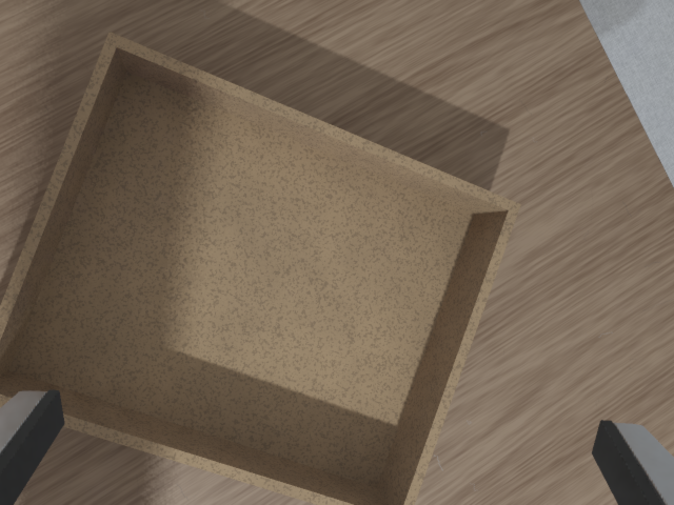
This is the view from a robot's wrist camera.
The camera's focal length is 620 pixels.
Input: How far from the camera would you say pixel (495, 406) is? (Unit: cm) Round it. Say it as you would aloud.
Output: Forty-three centimetres
Input: How far from the camera would you say the tray near (245, 287) is? (Unit: cm) Round it. Say it as you would aloud.
Output: Thirty-nine centimetres
Input: How far from the camera would you say pixel (526, 416) is? (Unit: cm) Round it. Say it as you would aloud.
Output: Forty-three centimetres
Input: How far from the camera would you say pixel (518, 263) is? (Unit: cm) Round it. Say it as you would aloud.
Output: Forty-three centimetres
Input: How far from the camera would you say pixel (248, 61) is? (Unit: cm) Round it. Say it as you would aloud.
Output: Thirty-nine centimetres
